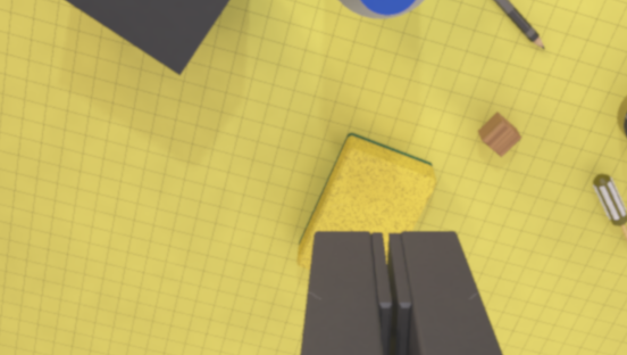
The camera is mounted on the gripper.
Distance of the pencil at pixel (x=503, y=2) relative to the screwdriver at pixel (x=613, y=205)?
Answer:
187 mm
Does the gap between the lens and the pencil at pixel (x=503, y=2) exceed 300 mm?
Answer:
yep
Could you estimate how far pixel (x=334, y=80) is from the camera?
Answer:
546 mm
From the camera, how far is the screwdriver at pixel (x=613, y=205)?
Answer:
569 mm
